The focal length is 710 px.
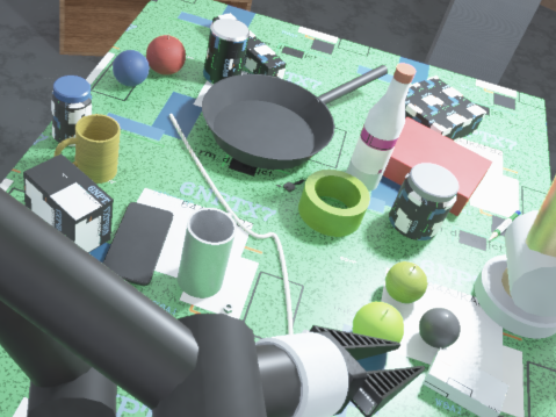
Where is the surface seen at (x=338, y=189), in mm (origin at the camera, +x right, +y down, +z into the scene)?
(99, -31, 1184)

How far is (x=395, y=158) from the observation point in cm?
123.5

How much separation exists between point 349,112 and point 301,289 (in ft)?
1.546

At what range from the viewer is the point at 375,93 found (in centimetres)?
144.9

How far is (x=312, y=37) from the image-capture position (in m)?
1.554

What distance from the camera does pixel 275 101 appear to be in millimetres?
1344

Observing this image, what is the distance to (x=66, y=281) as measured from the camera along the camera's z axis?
469mm

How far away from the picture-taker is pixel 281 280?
104.5 centimetres

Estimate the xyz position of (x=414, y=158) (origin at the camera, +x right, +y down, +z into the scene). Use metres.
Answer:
(0.236, -0.087, 1.246)

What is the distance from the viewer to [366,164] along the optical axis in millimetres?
1186

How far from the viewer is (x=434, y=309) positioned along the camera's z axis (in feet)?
3.292

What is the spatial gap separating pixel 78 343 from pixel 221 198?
66.5 centimetres

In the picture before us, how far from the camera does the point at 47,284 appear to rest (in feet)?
1.524

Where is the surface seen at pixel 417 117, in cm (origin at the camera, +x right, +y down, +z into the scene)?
(26.0, -17.0, 134.6)
